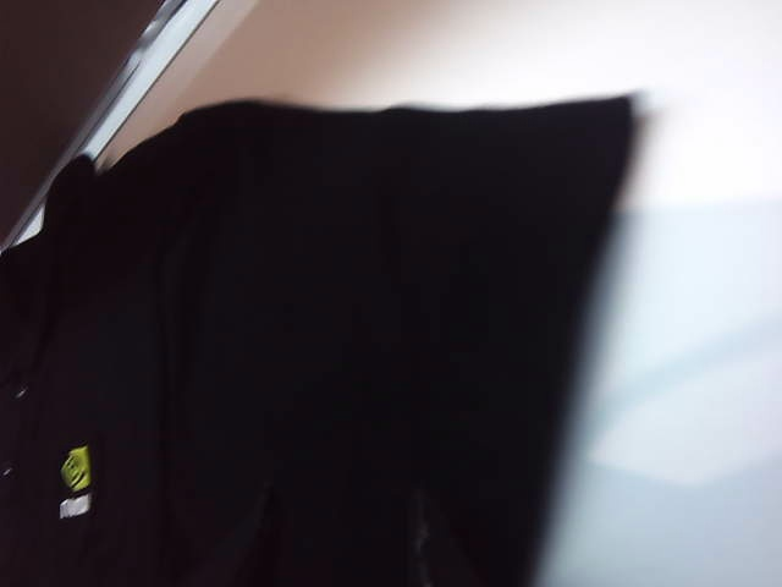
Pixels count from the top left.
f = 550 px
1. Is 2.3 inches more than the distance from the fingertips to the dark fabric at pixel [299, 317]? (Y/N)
N
